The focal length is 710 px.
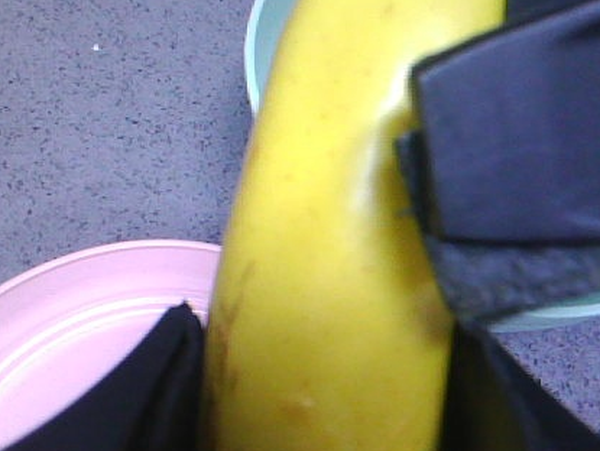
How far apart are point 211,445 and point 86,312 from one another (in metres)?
0.205

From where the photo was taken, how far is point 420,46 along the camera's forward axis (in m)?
0.100

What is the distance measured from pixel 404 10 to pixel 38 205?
0.864ft

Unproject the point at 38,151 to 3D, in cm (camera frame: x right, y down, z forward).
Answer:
(-12.3, -3.5, 34.1)

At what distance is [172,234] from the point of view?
0.329 m

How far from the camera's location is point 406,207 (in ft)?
0.324

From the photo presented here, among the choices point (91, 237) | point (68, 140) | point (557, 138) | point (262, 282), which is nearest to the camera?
point (557, 138)

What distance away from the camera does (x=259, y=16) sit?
26.8 centimetres

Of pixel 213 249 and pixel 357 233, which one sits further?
pixel 213 249

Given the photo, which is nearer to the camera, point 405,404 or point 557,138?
point 557,138

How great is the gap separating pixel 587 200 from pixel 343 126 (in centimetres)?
3.5

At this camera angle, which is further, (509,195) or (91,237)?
(91,237)

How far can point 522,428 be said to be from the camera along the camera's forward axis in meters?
0.084

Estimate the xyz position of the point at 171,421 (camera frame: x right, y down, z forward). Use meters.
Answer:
(-0.017, 0.025, 0.094)

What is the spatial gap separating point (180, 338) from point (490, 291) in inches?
1.89

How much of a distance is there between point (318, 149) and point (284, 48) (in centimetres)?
2.1

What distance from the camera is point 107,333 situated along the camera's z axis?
0.296 metres

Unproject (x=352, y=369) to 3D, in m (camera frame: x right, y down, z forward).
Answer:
(0.007, 0.019, 0.096)

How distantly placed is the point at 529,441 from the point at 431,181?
3.2 cm

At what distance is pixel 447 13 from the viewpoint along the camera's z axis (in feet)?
0.333

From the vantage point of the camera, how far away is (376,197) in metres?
0.098

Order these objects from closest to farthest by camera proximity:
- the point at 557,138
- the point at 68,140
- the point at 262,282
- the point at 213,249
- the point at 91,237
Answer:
1. the point at 557,138
2. the point at 262,282
3. the point at 213,249
4. the point at 91,237
5. the point at 68,140

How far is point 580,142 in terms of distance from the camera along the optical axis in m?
0.078
